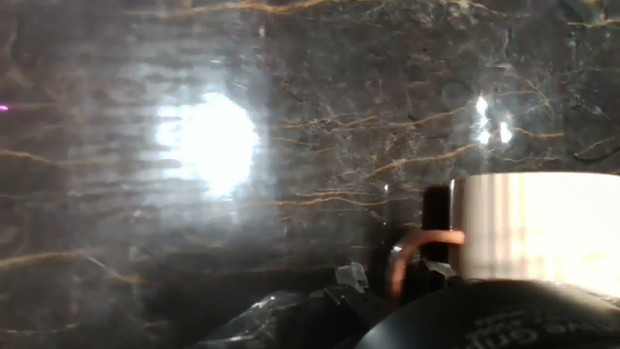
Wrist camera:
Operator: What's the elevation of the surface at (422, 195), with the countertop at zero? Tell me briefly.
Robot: Measured up from the countertop, the surface at (422, 195) is at 0.0 inches.
